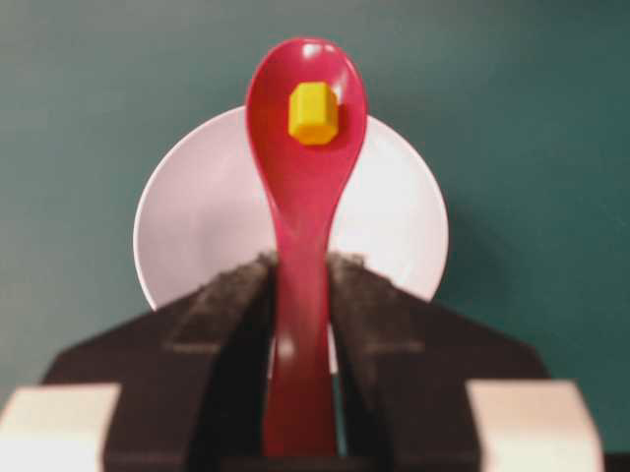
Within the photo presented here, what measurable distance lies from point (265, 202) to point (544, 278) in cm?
17.1

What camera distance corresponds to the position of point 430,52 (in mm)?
457

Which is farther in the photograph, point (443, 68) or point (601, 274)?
point (443, 68)

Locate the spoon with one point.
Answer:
(300, 197)

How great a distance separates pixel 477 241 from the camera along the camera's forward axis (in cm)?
38.8

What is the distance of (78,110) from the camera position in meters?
0.43

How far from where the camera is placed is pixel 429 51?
1.501 ft

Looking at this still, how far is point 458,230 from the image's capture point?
391 mm

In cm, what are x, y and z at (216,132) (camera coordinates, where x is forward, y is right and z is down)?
(34.7, -5.1, -6.1)

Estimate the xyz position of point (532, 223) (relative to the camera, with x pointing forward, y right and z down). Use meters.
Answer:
(0.393, 0.136, -0.013)

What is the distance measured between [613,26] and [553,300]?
233 mm

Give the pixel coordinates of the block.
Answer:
[312,114]

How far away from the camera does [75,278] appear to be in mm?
377

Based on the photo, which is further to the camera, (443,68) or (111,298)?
(443,68)

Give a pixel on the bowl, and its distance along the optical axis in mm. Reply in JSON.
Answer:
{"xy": [197, 225], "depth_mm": 357}

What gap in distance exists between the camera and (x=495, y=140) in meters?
0.42

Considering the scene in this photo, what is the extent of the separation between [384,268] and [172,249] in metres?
0.12

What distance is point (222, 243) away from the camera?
0.37 meters

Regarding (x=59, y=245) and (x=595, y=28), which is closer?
(x=59, y=245)

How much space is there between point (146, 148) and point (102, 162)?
29 mm
